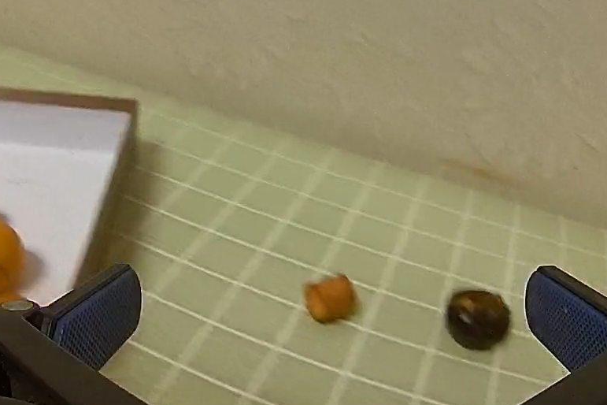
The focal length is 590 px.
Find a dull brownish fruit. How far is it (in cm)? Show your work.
Pixel: (328, 300)
Endpoints: (305, 306), (354, 292)
Apparent size = sqrt((354 - 305)^2 + (306 - 292)^2) = 51 px
Physical size ≈ 2.7 cm
Distance = focal length * physical size / apparent size = 590 * 2.7 / 51 = 31.2 cm
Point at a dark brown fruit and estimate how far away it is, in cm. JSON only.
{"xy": [477, 318], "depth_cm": 30.1}
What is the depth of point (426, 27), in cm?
44.4
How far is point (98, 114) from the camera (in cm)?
39.9
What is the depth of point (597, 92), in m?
0.42
